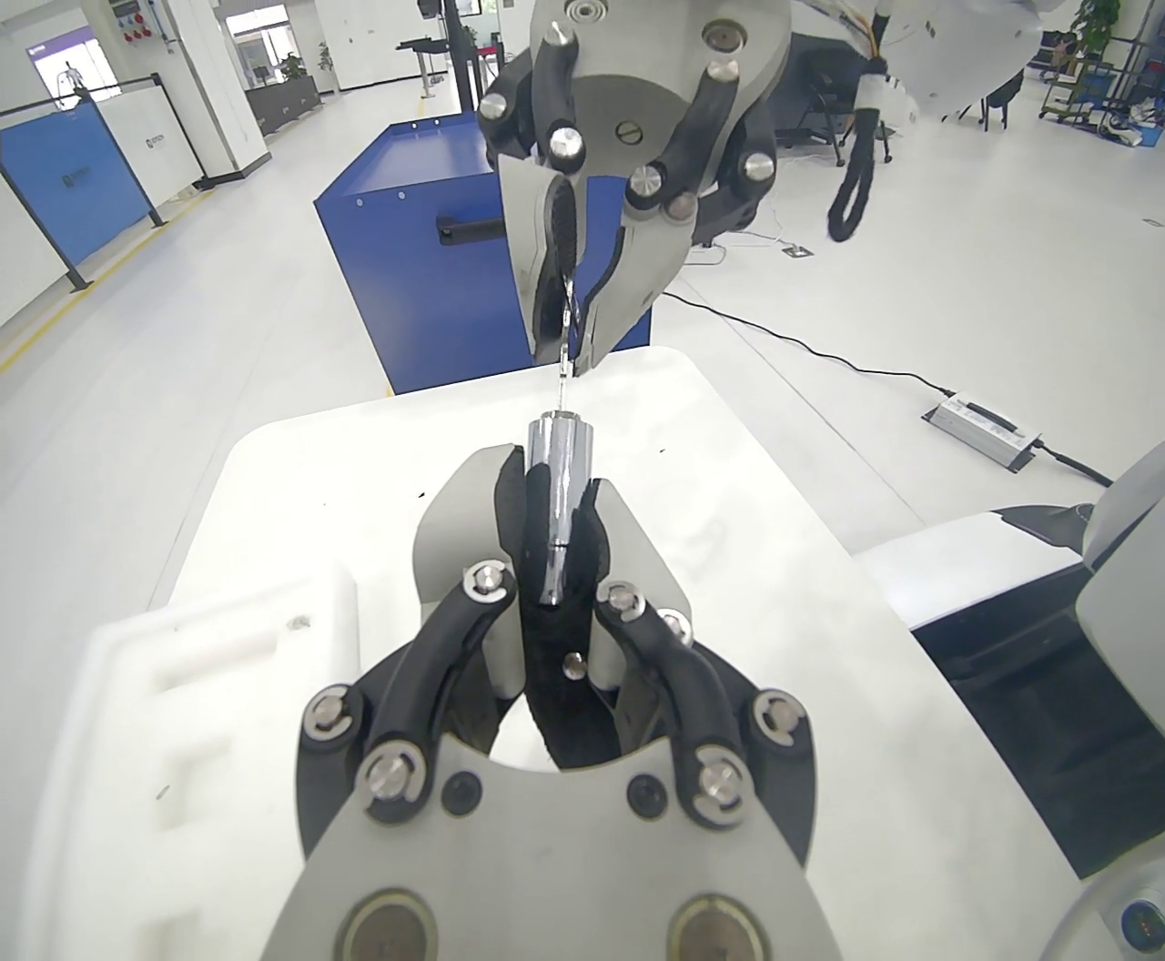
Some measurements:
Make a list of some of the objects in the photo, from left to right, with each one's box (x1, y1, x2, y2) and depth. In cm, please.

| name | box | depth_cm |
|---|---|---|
| white foam tray | [20, 569, 359, 961] | 23.6 |
| green potted plant | [279, 53, 307, 79] | 492.1 |
| blue metal cabinet | [316, 114, 623, 392] | 57.4 |
| black office chair | [797, 48, 893, 167] | 303.6 |
| silver power adapter | [923, 393, 1040, 472] | 111.2 |

